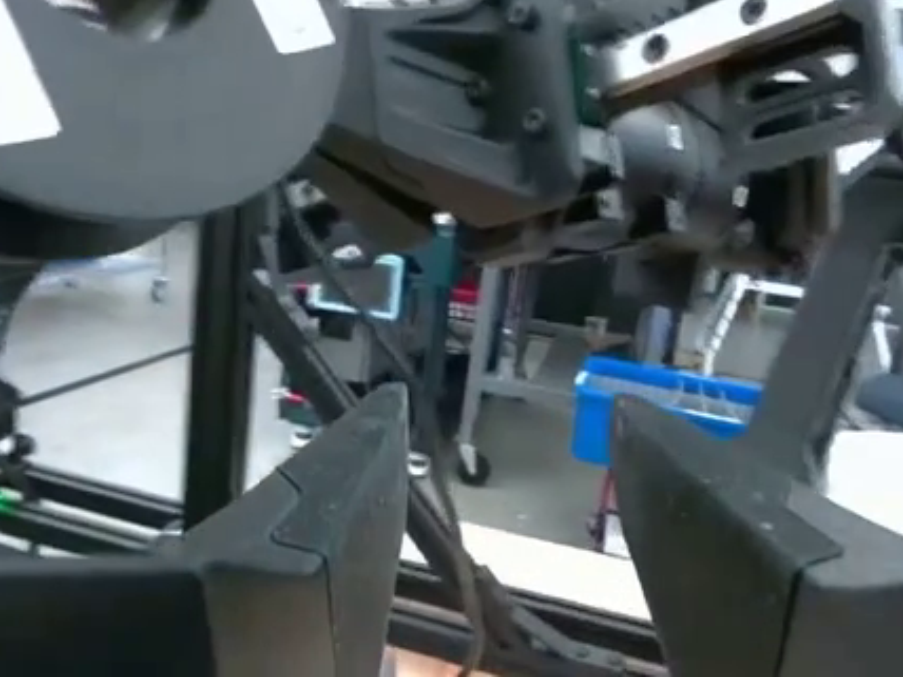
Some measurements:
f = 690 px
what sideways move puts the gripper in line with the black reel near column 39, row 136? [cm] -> 5.1 centimeters to the left
